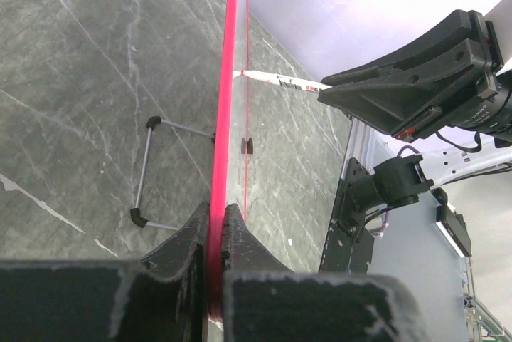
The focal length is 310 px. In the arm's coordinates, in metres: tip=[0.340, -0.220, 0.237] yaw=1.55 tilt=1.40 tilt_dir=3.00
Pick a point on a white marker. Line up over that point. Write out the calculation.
White marker: at (290, 82)
Where the gripper would land: (101, 272)
Gap right in the picture ≈ 0.095 m
Gap up in the picture ≈ 0.158 m
Picture right, in the arm's axes = (cos(yaw), sin(yaw)) = (cos(1.55), sin(1.55)) = (0.021, 1.000)
Picture up, in the arm's axes = (-sin(yaw), cos(yaw)) = (-1.000, 0.021)
Move = gap right × picture right + gap up × picture up = 0.095 × (0.021, 1.000) + 0.158 × (-1.000, 0.021) = (-0.156, 0.098) m
New position = tip + move = (0.340, -0.220) + (-0.156, 0.098) = (0.184, -0.122) m
Length of the move = √((-0.156)² + 0.098²) = 0.184 m
Already lined up (within 0.02 m)? 0.184 ≥ 0.02, so no
